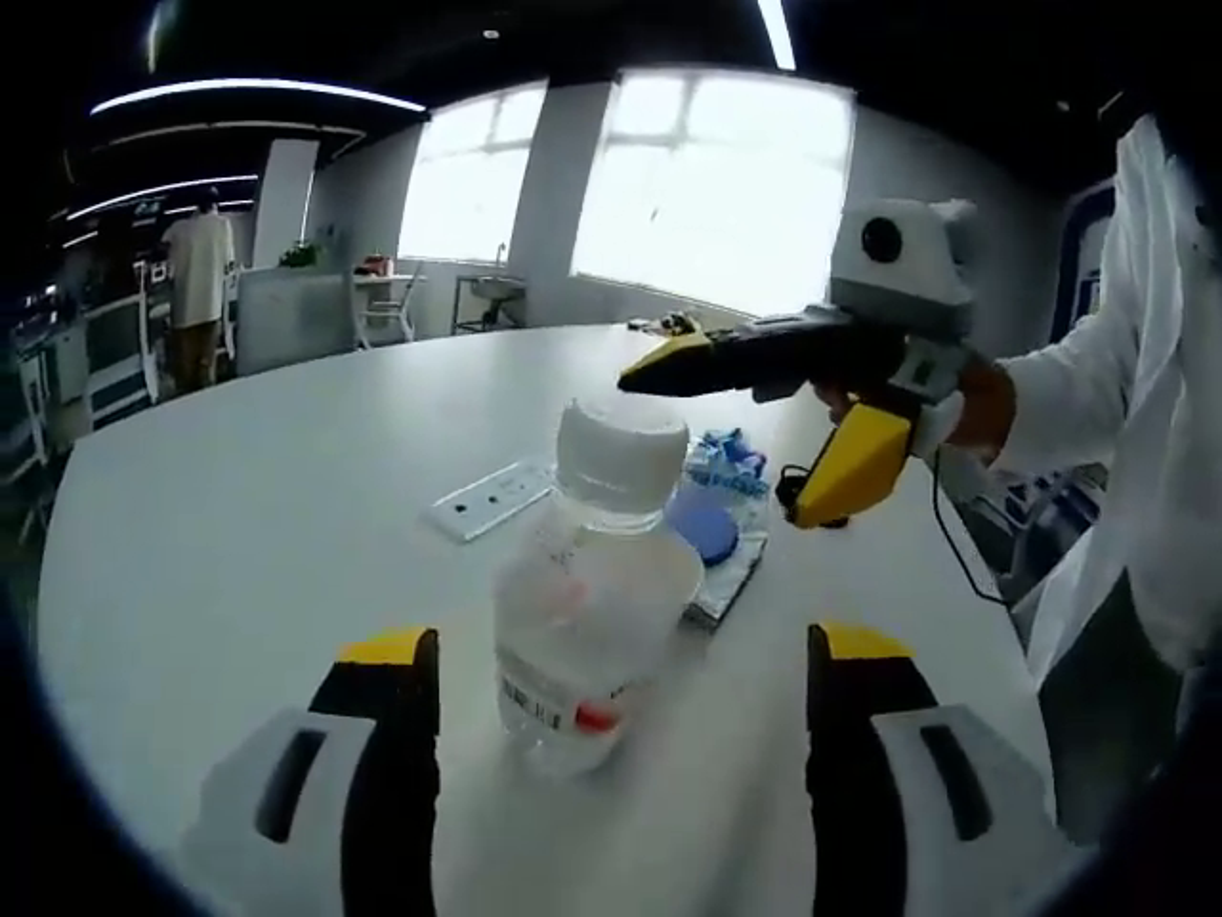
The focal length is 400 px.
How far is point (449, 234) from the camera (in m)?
3.175
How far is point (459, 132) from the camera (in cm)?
279.3
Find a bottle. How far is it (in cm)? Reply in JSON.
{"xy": [596, 587], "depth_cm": 9.6}
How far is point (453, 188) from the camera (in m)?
3.007
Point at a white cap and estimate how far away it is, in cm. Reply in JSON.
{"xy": [621, 444], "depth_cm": 8.9}
